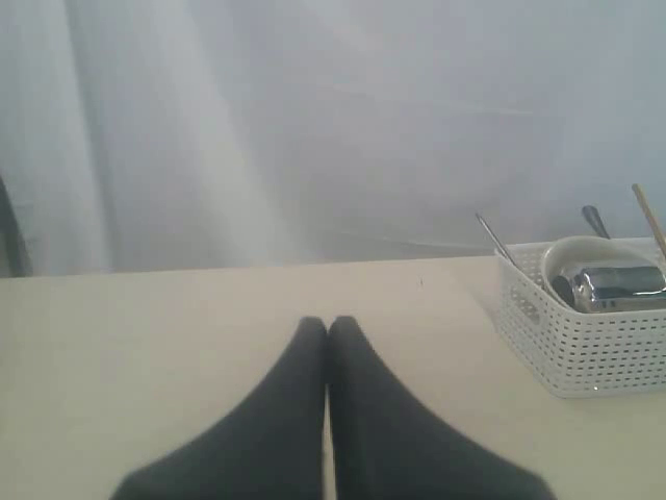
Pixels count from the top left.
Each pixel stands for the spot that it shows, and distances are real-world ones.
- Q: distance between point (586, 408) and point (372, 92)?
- 50.6 centimeters
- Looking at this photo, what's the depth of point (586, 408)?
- 44.8 centimeters
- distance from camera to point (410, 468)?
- 5.8 centimeters
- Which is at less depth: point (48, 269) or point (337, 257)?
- Point (48, 269)
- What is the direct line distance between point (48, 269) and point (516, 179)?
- 76.6 centimeters
